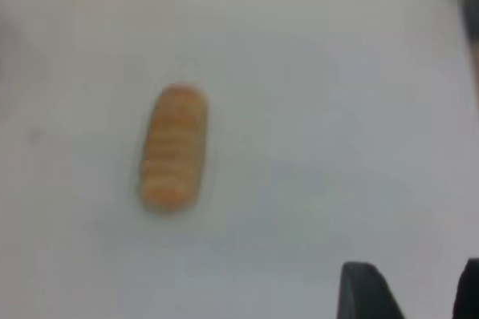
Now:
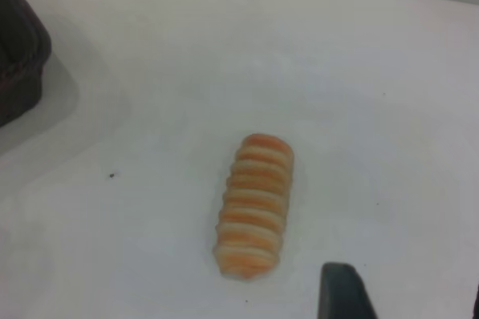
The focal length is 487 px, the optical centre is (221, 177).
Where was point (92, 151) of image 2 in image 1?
[16, 114]
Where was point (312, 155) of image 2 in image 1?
[226, 110]
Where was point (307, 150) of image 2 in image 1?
[222, 106]
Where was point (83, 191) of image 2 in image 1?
[7, 148]
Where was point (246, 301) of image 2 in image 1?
[171, 234]
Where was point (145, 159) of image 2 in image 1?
[69, 118]
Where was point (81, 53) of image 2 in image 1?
[3, 29]
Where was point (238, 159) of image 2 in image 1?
[158, 107]
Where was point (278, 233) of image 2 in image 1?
[197, 168]
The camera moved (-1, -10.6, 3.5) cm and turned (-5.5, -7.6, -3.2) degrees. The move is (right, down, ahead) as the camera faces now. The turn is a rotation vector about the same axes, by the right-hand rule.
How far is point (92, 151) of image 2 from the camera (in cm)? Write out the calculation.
In image 1: (16, 114)
Lens distortion: small
With the camera's turn undone = (16, 114) rotated by (5.5, 7.6, 3.2) degrees = (90, 60)
Parallax in y = 60 - 151 = -91 px
Pixels from centre = 60 - 177 = -117 px
Depth = (focal length · move down - pixels from centre · move ahead) / parallax = (487 · (-10.6) - (-117) · 3.5) / (-91) = (-5162.2 - (-409.5)) / (-91) = -4752.7 / (-91) = 52.2 cm
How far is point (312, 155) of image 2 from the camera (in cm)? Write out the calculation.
In image 1: (226, 110)
Lens distortion: small
With the camera's turn undone = (226, 110) rotated by (5.5, 7.6, 3.2) degrees = (297, 63)
Parallax in y = 63 - 155 = -92 px
Pixels from centre = 63 - 177 = -114 px
Depth = (focal length · move down - pixels from centre · move ahead) / parallax = (487 · (-10.6) - (-114) · 3.5) / (-92) = (-5162.2 - (-399)) / (-92) = -4763.2 / (-92) = 51.8 cm
